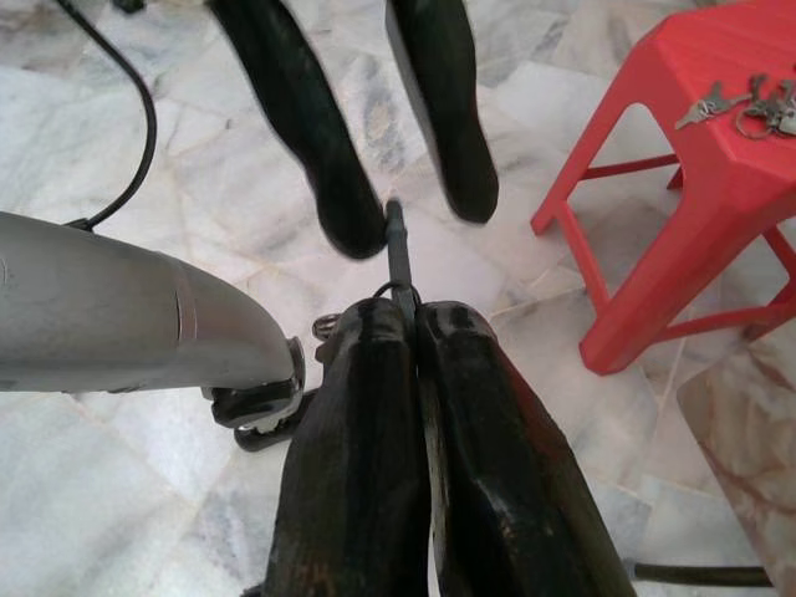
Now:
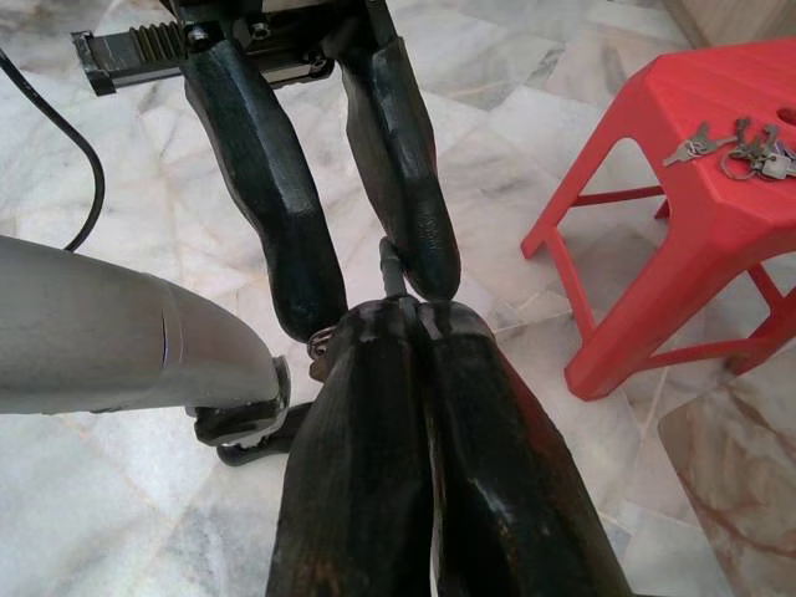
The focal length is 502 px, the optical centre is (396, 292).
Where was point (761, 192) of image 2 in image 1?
[779, 149]
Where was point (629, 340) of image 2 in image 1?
[645, 310]
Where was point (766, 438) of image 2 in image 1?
[789, 400]
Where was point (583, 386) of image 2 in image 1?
[599, 360]
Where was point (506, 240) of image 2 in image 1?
[516, 218]
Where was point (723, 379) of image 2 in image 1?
[742, 344]
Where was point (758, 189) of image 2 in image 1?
[775, 147]
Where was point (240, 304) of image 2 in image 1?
[251, 290]
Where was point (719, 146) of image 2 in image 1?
[733, 104]
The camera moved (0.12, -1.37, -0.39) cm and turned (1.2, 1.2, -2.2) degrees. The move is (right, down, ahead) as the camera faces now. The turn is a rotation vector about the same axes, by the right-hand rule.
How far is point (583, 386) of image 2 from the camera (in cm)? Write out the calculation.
In image 1: (599, 360)
Lens distortion: small
With the camera's turn undone = (599, 360) rotated by (-1.2, -1.2, 2.2) degrees = (585, 378)
Shift in y = 378 − 386 = -8 px, too small to triangulate
Depth by eye ≈ 82.6 cm
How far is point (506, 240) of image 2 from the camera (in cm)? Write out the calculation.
In image 1: (516, 218)
Lens distortion: small
With the camera's turn undone = (516, 218) rotated by (-1.2, -1.2, 2.2) degrees = (507, 233)
Shift in y = 233 − 240 = -7 px, too small to triangulate
Depth by eye ≈ 99.5 cm
